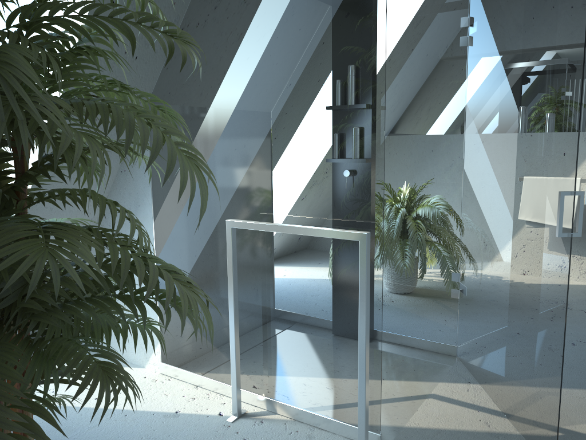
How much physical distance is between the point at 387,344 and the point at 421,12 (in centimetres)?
184

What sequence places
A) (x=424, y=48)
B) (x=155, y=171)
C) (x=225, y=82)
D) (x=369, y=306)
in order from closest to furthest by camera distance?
1. (x=369, y=306)
2. (x=225, y=82)
3. (x=155, y=171)
4. (x=424, y=48)

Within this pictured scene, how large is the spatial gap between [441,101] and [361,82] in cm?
101

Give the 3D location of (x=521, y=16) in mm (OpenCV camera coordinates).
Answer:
(887, -787, 1969)

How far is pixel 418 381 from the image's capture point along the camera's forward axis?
8.21 ft

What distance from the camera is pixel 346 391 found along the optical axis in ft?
6.57

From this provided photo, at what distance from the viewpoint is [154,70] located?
2.32 meters

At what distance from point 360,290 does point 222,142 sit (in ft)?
2.95

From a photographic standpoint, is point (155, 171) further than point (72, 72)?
Yes

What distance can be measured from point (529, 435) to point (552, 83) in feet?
4.32

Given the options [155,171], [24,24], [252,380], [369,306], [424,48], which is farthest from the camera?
[424,48]

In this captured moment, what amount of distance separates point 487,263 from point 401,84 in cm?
107

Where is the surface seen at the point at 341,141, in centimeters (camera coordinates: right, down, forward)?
(18, -29, 187)

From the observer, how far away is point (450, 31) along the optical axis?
8.43ft

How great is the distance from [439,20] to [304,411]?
200 centimetres

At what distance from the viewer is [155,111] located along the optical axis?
1.32m

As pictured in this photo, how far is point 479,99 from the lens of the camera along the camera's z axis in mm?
2402

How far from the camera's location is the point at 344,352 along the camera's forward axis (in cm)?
199

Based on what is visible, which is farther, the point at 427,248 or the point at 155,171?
the point at 427,248

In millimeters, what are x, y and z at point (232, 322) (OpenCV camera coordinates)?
(-252, 429, 2120)

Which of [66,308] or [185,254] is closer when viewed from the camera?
[66,308]

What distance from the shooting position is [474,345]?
2511 millimetres

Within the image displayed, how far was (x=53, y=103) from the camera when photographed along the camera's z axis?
75 cm
